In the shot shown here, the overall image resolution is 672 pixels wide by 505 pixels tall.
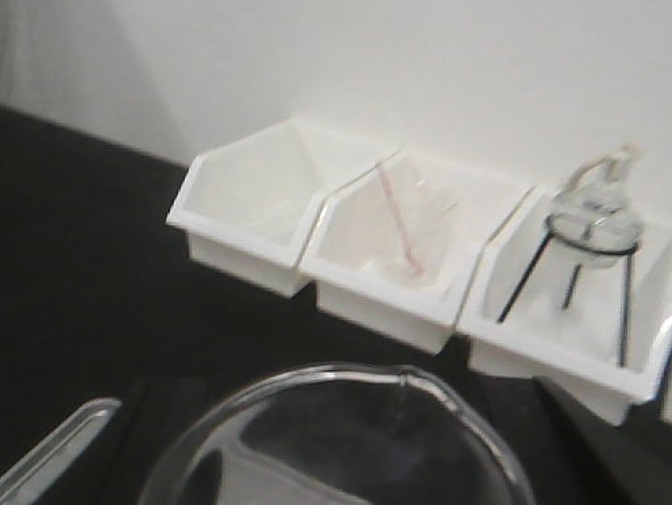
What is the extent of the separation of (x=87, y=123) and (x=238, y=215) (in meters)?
0.41

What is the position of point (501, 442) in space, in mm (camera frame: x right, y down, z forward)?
(24, 28, 97)

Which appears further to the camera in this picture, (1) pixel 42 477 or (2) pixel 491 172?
(2) pixel 491 172

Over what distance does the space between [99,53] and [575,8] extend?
0.65 meters

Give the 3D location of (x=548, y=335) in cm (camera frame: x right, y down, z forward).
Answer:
(21.0, 8.2, 65.8)

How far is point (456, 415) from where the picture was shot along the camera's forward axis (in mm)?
102

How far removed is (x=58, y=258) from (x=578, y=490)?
680mm

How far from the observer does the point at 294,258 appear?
2.028 feet

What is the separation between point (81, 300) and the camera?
631 millimetres

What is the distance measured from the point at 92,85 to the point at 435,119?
532 millimetres

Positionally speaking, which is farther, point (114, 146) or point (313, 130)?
point (114, 146)

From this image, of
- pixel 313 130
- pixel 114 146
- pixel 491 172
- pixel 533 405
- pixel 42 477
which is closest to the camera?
pixel 533 405

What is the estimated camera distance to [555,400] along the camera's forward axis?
0.11 metres

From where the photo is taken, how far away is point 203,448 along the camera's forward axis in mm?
99

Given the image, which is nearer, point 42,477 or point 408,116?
point 42,477

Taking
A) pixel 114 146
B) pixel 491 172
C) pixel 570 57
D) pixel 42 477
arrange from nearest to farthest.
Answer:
1. pixel 42 477
2. pixel 570 57
3. pixel 491 172
4. pixel 114 146

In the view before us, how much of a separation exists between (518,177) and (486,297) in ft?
0.69

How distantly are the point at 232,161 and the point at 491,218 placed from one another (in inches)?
11.41

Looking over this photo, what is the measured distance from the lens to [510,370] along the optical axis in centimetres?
57.4

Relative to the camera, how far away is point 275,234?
0.78 meters

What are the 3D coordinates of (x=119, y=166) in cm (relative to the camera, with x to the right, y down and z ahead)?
(-29.9, -11.9, 92.7)

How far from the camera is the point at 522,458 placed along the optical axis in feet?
0.31

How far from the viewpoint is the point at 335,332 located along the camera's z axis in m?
0.62
